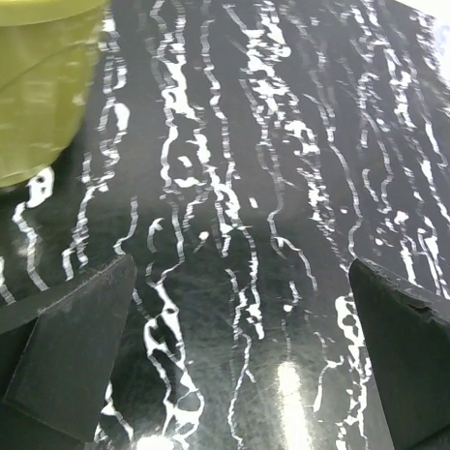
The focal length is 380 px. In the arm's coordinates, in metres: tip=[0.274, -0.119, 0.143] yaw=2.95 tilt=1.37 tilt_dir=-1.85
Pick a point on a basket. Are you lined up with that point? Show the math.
Basket: pixel (14, 82)
Spot straight below the gripper: (160, 332)
Offset right in the picture ≈ -0.102 m
Offset up in the picture ≈ 0.077 m
Picture right, in the arm's axes = (cos(yaw), sin(yaw)) = (cos(2.95), sin(2.95)) = (-0.982, 0.190)
Picture up, in the arm's axes = (-sin(yaw), cos(yaw)) = (-0.190, -0.982)
Move = offset right × picture right + offset up × picture up = -0.102 × (-0.982, 0.190) + 0.077 × (-0.190, -0.982) = (0.086, -0.095) m
New position = tip + move = (0.274, -0.119) + (0.086, -0.095) = (0.360, -0.214) m
Length of the move = √(0.086² + (-0.095)²) = 0.128 m
Lined up (within 0.02 m)? 0.128 ≥ 0.02, so no
